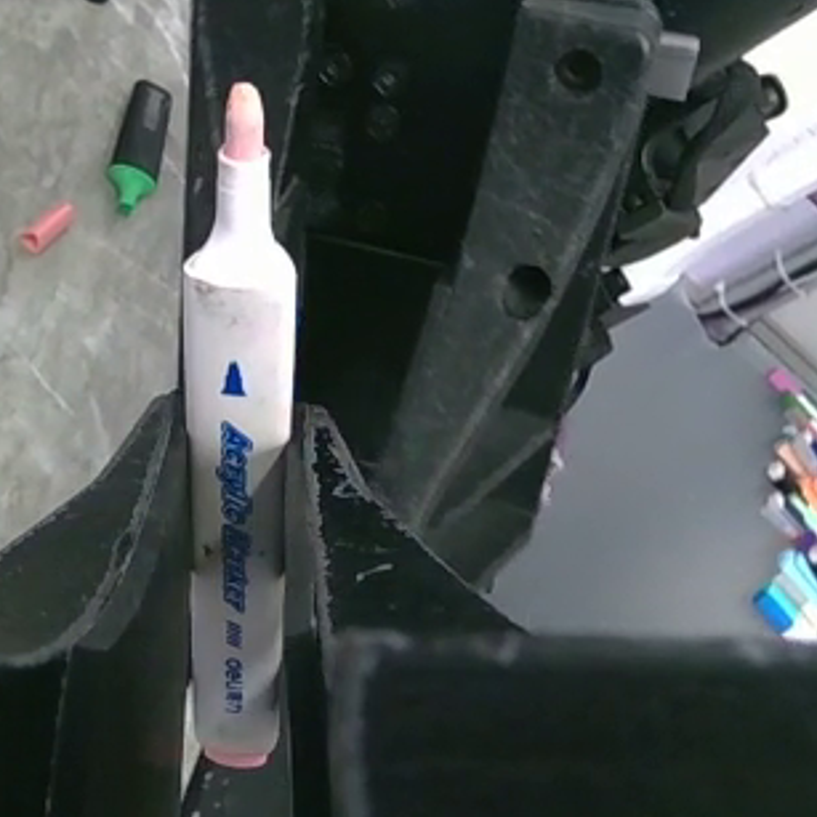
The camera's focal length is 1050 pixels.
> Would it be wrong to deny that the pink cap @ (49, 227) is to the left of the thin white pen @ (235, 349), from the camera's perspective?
Yes.
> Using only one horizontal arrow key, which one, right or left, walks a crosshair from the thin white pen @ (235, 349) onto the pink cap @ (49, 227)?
Left.
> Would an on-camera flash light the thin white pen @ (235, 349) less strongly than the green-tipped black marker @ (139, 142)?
No.
